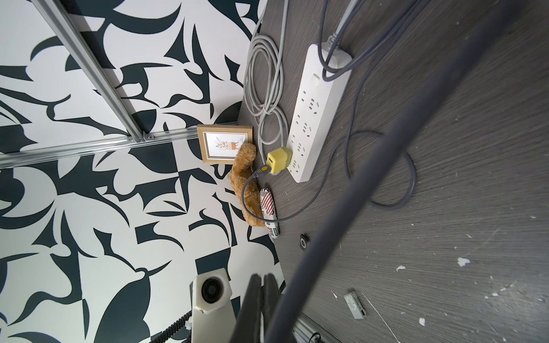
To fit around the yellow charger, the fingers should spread 5.5 cm.
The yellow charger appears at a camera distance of 38.0 cm.
